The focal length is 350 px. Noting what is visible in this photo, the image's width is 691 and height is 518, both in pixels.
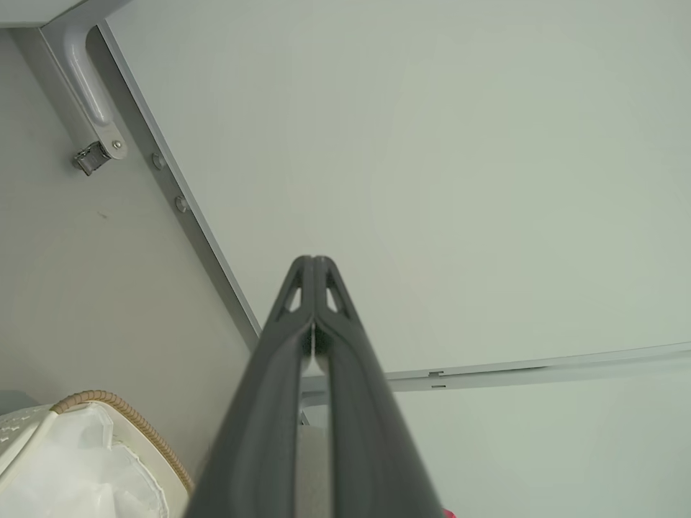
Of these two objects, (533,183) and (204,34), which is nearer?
(204,34)

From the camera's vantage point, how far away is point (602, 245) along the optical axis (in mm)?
630

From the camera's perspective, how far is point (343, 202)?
629 mm

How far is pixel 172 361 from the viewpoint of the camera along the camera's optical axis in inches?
24.14

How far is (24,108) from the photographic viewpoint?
0.412 m

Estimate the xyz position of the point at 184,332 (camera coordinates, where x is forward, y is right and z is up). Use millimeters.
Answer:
(656, -310, -143)

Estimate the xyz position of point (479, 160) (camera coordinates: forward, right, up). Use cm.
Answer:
(57.2, 20.6, 15.4)

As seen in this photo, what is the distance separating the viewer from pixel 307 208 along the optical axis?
25.16 inches

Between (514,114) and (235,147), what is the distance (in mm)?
429

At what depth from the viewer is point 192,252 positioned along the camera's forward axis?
2.386 feet

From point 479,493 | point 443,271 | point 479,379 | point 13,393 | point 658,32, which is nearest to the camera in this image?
point 13,393

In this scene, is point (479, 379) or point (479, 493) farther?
point (479, 493)

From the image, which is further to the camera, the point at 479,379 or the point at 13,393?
the point at 479,379

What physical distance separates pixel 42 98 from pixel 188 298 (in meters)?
0.413

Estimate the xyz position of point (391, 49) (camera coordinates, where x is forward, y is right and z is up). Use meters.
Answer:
(0.489, 0.064, 0.291)

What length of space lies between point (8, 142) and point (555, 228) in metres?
0.817

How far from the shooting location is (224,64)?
504mm

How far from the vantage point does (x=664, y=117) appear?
500mm

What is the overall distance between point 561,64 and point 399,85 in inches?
8.20

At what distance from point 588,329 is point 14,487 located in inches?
36.22

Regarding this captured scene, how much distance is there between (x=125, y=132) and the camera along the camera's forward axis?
573 mm

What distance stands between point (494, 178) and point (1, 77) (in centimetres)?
71.5

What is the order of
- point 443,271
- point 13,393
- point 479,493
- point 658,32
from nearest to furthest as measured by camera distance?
point 13,393, point 658,32, point 443,271, point 479,493
